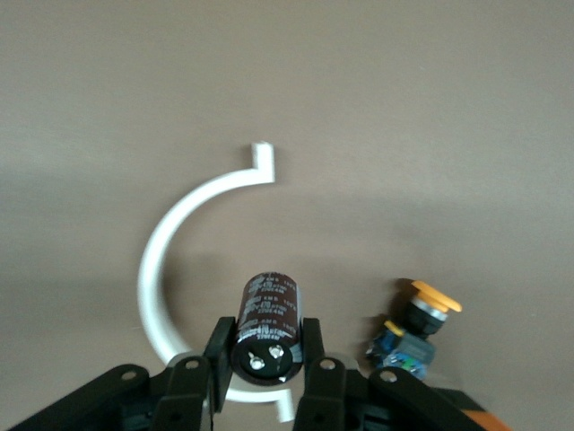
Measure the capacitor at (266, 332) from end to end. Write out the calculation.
Actual span ≈ 5.1 cm
Opposite edges: (266, 272), (266, 385)
Span in the image = 385 − 272 = 113 px
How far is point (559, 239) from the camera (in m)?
0.301
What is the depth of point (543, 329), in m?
0.307
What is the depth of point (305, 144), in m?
0.251
